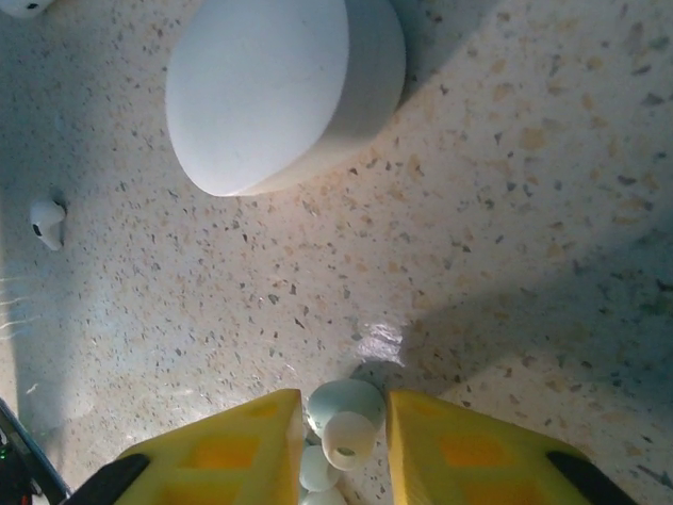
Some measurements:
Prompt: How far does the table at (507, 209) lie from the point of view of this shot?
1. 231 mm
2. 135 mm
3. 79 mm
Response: 3. 79 mm

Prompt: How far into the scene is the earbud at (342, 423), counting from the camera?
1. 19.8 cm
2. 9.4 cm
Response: 2. 9.4 cm

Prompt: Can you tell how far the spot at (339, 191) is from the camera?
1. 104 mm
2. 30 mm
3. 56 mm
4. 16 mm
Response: 1. 104 mm

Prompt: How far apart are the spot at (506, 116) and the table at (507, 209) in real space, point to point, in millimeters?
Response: 17 mm

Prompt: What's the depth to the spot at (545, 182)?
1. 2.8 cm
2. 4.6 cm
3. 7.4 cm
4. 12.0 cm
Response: 3. 7.4 cm

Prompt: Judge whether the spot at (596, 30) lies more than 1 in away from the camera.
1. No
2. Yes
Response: 2. Yes

